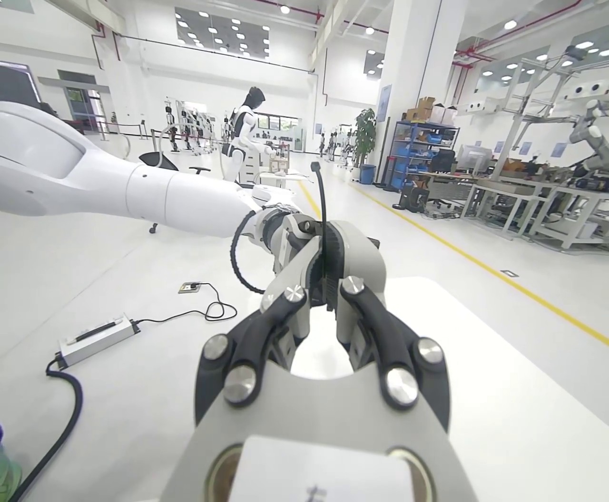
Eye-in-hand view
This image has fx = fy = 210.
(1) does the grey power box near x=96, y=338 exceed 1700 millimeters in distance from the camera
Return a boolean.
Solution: False
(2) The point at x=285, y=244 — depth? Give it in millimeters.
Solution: 217 millimeters
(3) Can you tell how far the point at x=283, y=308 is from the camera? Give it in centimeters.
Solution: 7.9 centimeters
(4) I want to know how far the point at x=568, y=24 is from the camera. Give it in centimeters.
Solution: 400.2 centimeters
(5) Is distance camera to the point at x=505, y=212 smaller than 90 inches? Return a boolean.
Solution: False
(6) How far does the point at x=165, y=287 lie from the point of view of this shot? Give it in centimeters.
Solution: 150.7 centimeters
